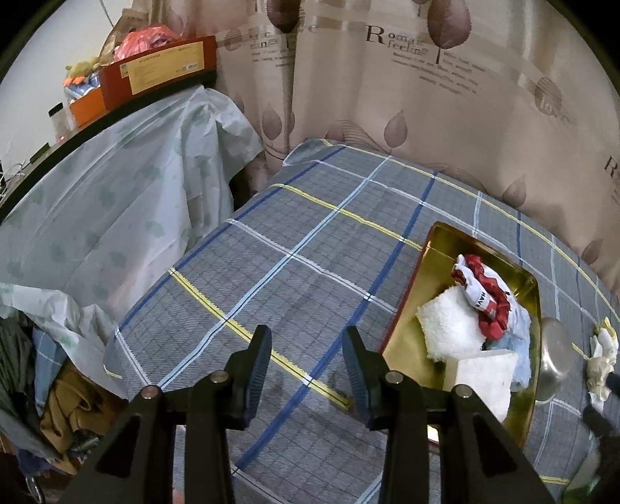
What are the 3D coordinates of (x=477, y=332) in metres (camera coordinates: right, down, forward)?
(0.158, 0.059, 0.171)

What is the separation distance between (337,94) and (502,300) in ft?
1.588

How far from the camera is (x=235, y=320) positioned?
0.756 feet

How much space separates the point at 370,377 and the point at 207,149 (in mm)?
728

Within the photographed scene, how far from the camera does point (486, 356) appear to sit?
0.470 ft

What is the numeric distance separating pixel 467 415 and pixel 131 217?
28.75 inches

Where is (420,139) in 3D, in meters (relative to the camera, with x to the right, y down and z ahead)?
(0.238, -0.266, 0.401)

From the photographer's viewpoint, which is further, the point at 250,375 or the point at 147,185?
the point at 147,185

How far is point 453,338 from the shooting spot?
17.9cm

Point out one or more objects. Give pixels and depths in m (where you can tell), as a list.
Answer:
- white sponge block [484, 372]: 0.139 m
- light blue cloth [521, 368]
- white fluffy towel [450, 330]: 0.183 m
- gold tray [434, 248]: 0.284 m
- beige printed curtain [426, 97]: 0.322 m
- upturned metal bowl [554, 357]

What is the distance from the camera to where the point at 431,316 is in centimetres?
19.9

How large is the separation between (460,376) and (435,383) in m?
0.051

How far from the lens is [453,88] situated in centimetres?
26.7

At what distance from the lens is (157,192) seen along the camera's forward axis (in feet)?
1.806

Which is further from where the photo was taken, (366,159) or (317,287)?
(366,159)

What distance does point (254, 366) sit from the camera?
0.086 metres

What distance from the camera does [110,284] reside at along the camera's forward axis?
519 mm

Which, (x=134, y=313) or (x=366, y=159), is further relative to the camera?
(x=366, y=159)
